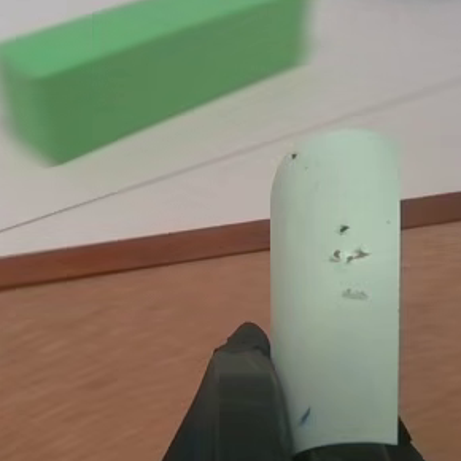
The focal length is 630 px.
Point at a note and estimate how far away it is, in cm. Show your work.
Position in the image: (337, 296)
Edges: (271, 290), (399, 290)
Span in the image = 399 - 271 = 128 px
Physical span ≈ 1.6 cm
Depth = focal length × physical span / span in the image = 630 × 1.6 / 128 = 7.9 cm
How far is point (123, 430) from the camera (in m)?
0.18
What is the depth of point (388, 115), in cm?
36.4
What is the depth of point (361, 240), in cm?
7.8
